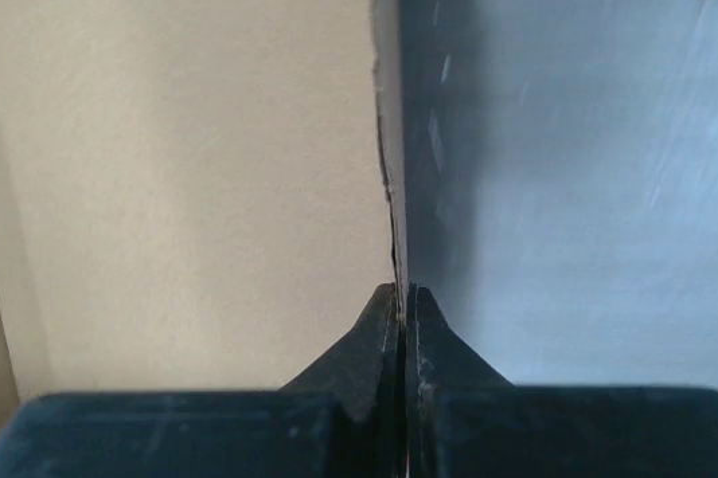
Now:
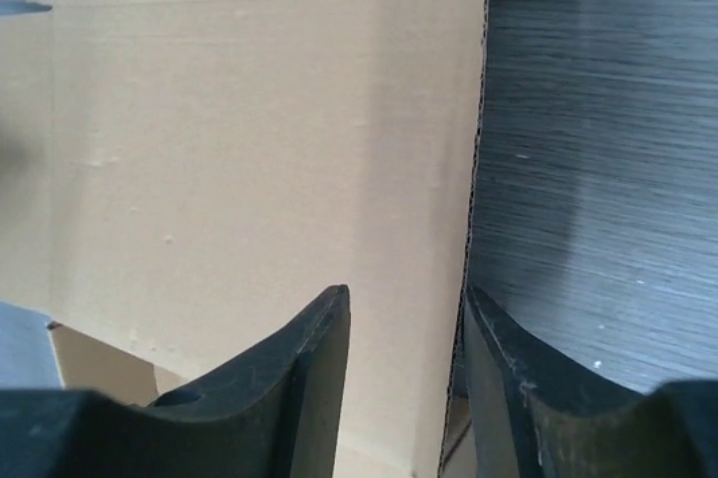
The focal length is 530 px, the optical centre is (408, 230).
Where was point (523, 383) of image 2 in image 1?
on the gripper
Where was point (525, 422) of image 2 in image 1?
on the gripper
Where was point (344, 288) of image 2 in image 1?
moved
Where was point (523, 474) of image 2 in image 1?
on the gripper
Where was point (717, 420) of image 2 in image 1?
on the gripper
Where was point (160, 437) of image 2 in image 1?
on the gripper
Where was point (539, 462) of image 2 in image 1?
on the gripper
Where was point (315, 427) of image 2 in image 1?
on the gripper
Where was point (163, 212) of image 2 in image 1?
out of view
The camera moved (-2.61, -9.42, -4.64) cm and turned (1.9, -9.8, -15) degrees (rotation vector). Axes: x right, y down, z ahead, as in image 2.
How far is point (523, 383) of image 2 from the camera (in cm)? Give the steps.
In image 1: it moves with the camera, so can't triangulate
Estimated depth ≈ 7.8 cm
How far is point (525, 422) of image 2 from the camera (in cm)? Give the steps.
In image 1: it moves with the camera, so can't triangulate
Estimated depth ≈ 6.4 cm
